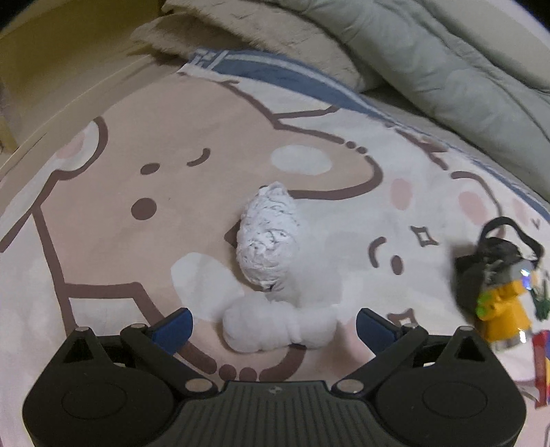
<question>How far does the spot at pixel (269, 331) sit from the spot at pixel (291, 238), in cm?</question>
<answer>~6.3 centimetres.</answer>
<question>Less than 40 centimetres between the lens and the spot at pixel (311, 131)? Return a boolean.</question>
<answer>True</answer>
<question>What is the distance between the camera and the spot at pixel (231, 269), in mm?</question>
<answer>~194 millimetres.</answer>
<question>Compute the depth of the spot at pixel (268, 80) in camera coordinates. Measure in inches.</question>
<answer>~12.5 inches.</answer>
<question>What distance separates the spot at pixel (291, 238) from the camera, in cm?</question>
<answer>~17.2 centimetres.</answer>
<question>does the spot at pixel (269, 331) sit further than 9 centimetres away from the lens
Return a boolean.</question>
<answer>True</answer>
